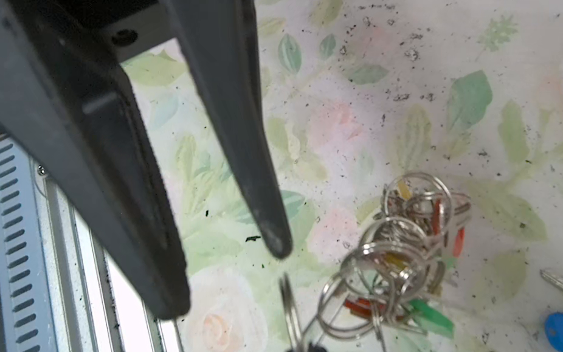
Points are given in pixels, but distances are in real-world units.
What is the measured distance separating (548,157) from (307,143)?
174mm

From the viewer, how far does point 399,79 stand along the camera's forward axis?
1.037 ft

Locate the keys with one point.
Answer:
(402, 261)

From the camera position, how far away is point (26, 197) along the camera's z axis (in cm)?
36.2

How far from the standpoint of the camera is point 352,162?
30.9cm

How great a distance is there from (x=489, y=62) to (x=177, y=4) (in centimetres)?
29.7

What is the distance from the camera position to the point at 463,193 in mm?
287

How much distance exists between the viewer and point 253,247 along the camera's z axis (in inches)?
12.24

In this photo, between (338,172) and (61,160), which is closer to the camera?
(61,160)

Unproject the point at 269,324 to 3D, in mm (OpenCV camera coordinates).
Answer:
(-7, 96, 297)

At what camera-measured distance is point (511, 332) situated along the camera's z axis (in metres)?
0.262

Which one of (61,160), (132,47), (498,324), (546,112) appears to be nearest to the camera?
(61,160)

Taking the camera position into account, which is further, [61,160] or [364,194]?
[364,194]

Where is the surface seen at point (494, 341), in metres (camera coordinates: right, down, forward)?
(0.137, 0.097, 0.264)

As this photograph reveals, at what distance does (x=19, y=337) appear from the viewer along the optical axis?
0.334m

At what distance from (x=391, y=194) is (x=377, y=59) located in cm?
10.5

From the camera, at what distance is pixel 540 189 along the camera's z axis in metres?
0.276

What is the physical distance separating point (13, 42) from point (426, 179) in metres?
0.271
